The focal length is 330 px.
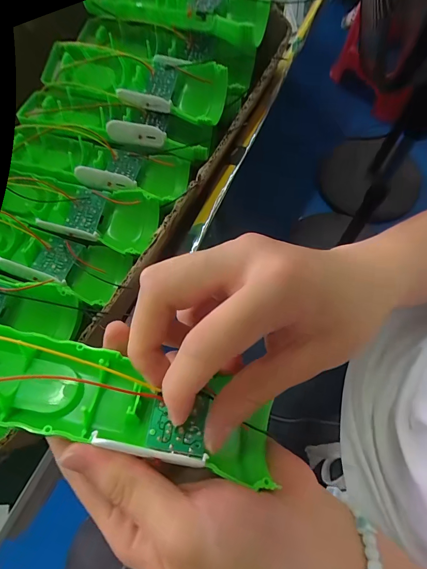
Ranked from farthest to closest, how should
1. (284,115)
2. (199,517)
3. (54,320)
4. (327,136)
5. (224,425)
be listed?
(327,136) → (284,115) → (54,320) → (224,425) → (199,517)

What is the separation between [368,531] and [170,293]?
0.519 feet

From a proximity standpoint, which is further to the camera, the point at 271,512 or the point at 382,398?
the point at 382,398

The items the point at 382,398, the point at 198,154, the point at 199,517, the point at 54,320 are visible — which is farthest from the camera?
the point at 382,398

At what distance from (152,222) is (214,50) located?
0.169 meters

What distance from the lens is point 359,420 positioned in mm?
323

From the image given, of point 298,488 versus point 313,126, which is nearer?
point 298,488

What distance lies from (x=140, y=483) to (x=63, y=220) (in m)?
0.199

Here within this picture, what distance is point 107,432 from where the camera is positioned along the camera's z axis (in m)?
0.153

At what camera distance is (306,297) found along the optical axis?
13.0 centimetres

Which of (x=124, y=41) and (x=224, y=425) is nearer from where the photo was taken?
(x=224, y=425)

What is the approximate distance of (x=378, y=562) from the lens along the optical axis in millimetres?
158

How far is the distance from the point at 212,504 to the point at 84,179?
24.4cm

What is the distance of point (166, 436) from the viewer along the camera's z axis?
14.6 centimetres

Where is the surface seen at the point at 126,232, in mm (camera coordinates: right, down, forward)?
(-71, -43, 272)

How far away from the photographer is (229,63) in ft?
1.003

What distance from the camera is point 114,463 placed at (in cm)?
13.5

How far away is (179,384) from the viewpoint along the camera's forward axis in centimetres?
12.7

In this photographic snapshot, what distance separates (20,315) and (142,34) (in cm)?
27.7

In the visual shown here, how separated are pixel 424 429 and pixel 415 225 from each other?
6.34 inches

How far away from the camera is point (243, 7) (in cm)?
28.8

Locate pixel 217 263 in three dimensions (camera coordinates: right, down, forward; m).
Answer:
(0.002, -0.009, 0.141)

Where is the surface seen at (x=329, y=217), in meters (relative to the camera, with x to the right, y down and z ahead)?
(0.389, -0.225, 1.117)
